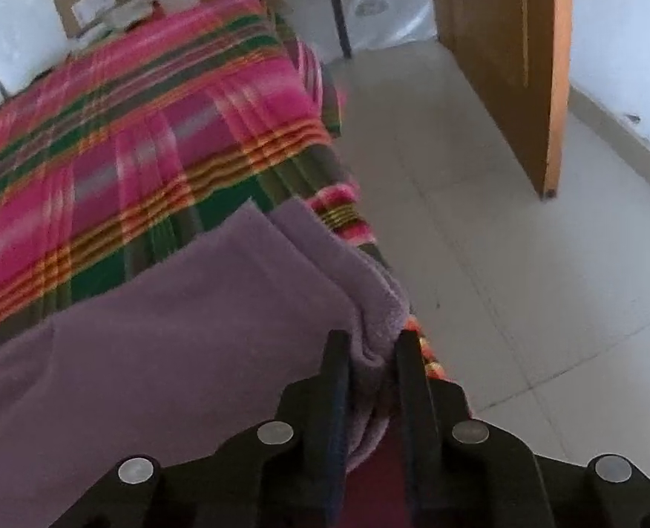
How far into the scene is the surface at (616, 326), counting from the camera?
83.7 cm

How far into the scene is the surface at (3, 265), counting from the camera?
24.8 cm

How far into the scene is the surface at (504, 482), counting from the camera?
6.4 cm

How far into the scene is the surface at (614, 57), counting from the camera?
97.8 cm

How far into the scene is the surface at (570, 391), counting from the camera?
79.2 cm

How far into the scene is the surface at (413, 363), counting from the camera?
10.7 cm

